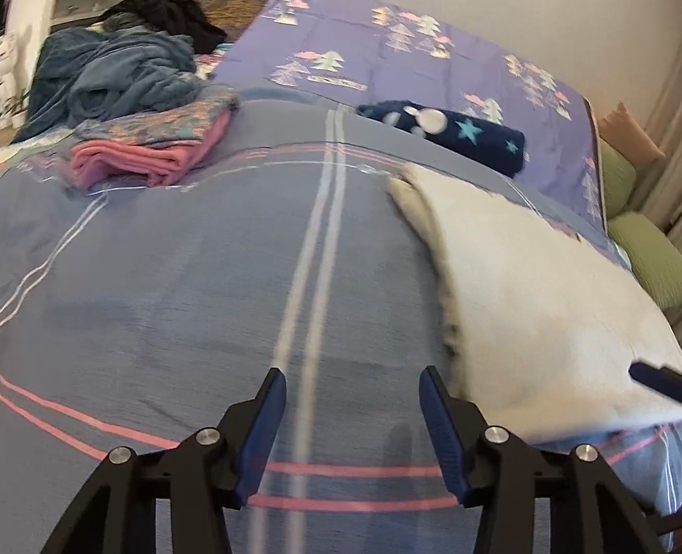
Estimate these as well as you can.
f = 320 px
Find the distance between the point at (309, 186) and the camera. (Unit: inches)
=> 10.5 in
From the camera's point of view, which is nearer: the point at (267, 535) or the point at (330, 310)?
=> The point at (267, 535)
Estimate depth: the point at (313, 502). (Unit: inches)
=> 3.7 in
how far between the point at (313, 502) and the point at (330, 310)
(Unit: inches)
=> 3.7 in
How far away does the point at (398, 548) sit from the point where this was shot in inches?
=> 3.3 in
